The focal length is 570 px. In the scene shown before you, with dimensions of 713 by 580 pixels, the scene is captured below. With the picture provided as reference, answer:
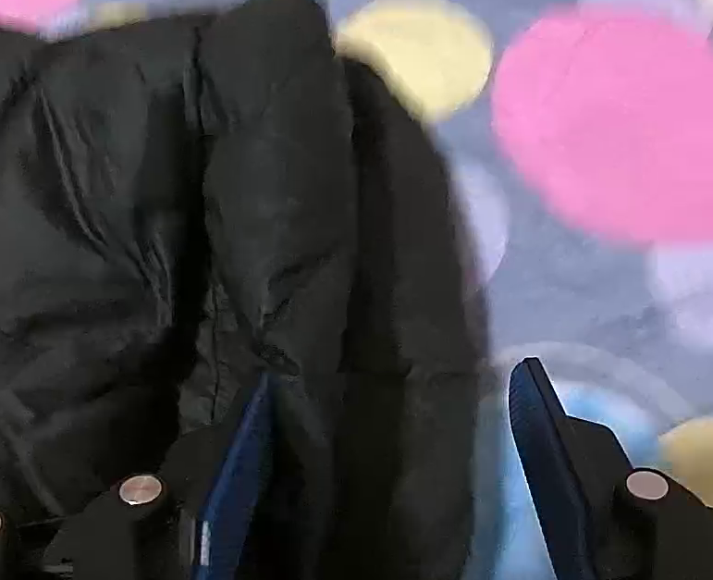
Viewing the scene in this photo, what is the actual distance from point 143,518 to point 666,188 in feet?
0.797

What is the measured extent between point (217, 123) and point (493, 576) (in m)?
0.174

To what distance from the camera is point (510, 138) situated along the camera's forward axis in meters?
0.256

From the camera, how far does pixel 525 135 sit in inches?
10.04

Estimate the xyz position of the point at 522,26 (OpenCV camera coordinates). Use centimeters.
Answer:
(9.6, -15.3, 29.5)

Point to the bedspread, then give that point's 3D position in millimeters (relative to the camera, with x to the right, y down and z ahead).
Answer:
(641, 128), at (139, -78, 246)

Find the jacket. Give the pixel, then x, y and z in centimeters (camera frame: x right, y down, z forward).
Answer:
[67, 220], at (-9.4, -2.1, 16.7)

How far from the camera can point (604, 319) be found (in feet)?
0.676

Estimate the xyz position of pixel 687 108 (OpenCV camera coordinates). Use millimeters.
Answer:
(171, -91, 247)

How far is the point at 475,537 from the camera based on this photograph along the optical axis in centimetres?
17.6

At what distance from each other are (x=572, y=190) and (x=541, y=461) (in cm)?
17.3

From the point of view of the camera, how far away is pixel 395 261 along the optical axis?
0.656 feet

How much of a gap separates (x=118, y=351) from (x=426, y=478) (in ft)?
0.334

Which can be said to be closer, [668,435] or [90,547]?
[90,547]

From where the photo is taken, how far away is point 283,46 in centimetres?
17.5

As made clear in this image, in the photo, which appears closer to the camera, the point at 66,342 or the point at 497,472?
the point at 66,342

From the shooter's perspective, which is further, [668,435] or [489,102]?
[489,102]

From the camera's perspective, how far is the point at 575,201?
23.4 cm

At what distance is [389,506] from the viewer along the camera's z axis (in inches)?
6.37
